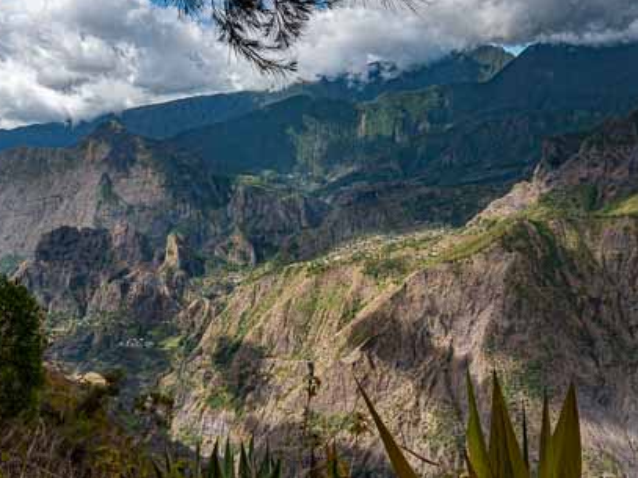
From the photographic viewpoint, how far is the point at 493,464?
215 centimetres

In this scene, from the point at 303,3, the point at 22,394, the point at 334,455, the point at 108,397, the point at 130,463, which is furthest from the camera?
the point at 22,394

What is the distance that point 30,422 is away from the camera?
8148mm

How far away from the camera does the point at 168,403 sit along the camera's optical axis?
4.49 meters

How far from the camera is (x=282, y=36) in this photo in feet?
22.2

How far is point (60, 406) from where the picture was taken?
1514cm

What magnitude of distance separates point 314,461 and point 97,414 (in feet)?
26.3

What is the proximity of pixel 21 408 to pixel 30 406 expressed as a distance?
192mm

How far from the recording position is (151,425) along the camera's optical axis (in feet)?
15.0

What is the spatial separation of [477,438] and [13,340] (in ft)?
49.9

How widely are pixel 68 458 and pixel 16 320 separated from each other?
11.7 meters

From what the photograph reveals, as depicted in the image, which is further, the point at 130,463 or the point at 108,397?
the point at 108,397

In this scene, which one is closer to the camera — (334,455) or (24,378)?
(334,455)

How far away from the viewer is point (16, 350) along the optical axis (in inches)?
572

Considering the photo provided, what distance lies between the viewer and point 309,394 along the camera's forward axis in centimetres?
287

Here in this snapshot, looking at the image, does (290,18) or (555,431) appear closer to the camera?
(555,431)

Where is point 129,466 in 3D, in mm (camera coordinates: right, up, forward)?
(-1159, -1387, 3505)

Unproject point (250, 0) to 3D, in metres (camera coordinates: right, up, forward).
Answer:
(-0.75, 2.58, 6.35)

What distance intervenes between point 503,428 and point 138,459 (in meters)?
2.74

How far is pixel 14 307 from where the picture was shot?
49.4ft

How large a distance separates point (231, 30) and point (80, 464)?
17.5 feet

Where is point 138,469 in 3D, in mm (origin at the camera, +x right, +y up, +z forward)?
(-1145, -1462, 3645)

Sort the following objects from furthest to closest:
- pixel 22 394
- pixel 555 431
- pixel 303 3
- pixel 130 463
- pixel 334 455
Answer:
1. pixel 22 394
2. pixel 303 3
3. pixel 130 463
4. pixel 334 455
5. pixel 555 431
